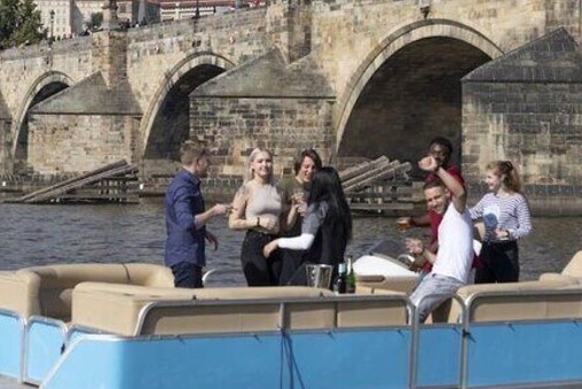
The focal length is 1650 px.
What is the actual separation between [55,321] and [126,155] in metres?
42.3

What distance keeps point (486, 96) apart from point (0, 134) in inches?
1399

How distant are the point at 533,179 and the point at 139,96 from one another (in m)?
23.8

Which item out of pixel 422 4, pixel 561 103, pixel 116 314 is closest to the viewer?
pixel 116 314

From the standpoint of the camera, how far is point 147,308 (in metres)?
7.17

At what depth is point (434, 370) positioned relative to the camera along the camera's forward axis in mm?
7950

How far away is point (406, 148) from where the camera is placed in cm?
3983

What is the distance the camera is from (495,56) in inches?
1281

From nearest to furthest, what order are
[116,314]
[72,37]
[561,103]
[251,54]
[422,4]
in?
1. [116,314]
2. [561,103]
3. [422,4]
4. [251,54]
5. [72,37]

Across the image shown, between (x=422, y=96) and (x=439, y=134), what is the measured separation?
5.81ft

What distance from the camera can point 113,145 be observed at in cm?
4989

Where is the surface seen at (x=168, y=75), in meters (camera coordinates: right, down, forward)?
(-3.58, -3.50, 48.45)

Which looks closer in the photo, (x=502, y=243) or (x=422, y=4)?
(x=502, y=243)

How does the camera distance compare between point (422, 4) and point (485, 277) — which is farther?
point (422, 4)

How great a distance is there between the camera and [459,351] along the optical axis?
26.4ft

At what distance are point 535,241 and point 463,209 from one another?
14.0 metres

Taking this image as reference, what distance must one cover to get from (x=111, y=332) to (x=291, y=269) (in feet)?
6.28

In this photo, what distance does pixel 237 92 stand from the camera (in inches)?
1533

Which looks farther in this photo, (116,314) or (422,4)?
(422,4)

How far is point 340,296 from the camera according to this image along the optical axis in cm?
773

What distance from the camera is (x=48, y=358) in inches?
305

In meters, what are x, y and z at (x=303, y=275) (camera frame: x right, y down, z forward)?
(0.06, 0.43, 8.67)

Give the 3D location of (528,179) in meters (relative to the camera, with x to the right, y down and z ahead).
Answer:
(4.18, -0.26, 28.84)
